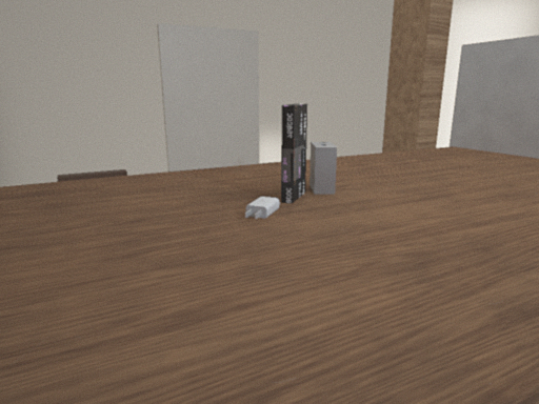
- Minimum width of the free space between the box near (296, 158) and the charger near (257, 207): 3.2cm
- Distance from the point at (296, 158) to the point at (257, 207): 10.5cm
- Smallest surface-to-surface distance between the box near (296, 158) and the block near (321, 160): 1.2cm
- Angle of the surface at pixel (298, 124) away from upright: 0 deg
